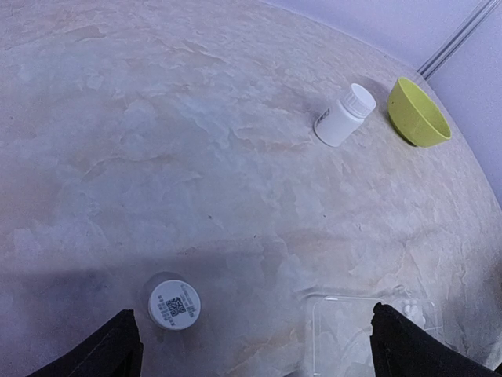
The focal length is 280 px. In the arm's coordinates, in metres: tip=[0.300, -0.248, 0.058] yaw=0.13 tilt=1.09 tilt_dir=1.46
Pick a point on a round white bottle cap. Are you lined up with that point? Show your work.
Round white bottle cap: at (175, 301)
Spot straight below the gripper: (215, 333)
Gap right in the picture: about -0.024 m
Gap up in the picture: about 0.013 m
Picture right, in the arm's axes = (cos(yaw), sin(yaw)) = (cos(0.13), sin(0.13)) = (0.992, 0.130)
Picture up, in the arm's axes = (-sin(yaw), cos(yaw)) = (-0.130, 0.992)
Move = gap right * picture right + gap up * picture up = -0.024 * (0.992, 0.130) + 0.013 * (-0.130, 0.992) = (-0.025, 0.010) m
New position = tip + move = (0.300, -0.248) + (-0.025, 0.010) = (0.275, -0.238) m
Length of the move = sqrt((-0.025)^2 + 0.010^2) = 0.027 m
Lined up (within 0.02 m)? 0.027 >= 0.02, so no
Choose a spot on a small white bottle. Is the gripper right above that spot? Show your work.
Small white bottle: at (351, 109)
Spot straight below the gripper: (215, 333)
Gap right in the picture: about 0.094 m
Gap up in the picture: about 0.166 m
Picture right, in the arm's axes = (cos(yaw), sin(yaw)) = (cos(0.13), sin(0.13)) = (0.992, 0.130)
Picture up, in the arm's axes = (-sin(yaw), cos(yaw)) = (-0.130, 0.992)
Move = gap right * picture right + gap up * picture up = 0.094 * (0.992, 0.130) + 0.166 * (-0.130, 0.992) = (0.072, 0.177) m
New position = tip + move = (0.300, -0.248) + (0.072, 0.177) = (0.372, -0.071) m
Length of the move = sqrt(0.072^2 + 0.177^2) = 0.191 m
Lined up (within 0.02 m)? 0.191 >= 0.02, so no
